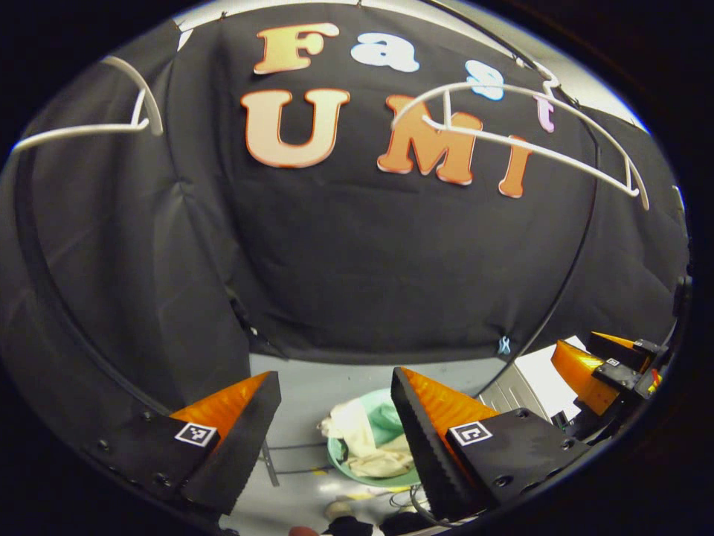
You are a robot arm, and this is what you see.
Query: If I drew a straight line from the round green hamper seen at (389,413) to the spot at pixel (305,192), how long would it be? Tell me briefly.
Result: Close to 0.86m.
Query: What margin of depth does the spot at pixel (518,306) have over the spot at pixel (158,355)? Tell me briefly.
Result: Depth difference is 0.47m.
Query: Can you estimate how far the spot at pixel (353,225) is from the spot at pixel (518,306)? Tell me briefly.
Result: ~0.89m
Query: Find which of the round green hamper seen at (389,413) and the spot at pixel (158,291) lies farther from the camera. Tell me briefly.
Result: Farther: the round green hamper seen at (389,413)
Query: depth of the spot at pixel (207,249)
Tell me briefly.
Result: It's roughly 0.73m from the lens.
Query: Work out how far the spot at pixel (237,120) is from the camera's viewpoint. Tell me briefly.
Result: Its depth is about 0.51m.
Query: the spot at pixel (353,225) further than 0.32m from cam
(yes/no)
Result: yes
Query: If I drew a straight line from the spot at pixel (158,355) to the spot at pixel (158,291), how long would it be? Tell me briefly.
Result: It's about 0.23m.
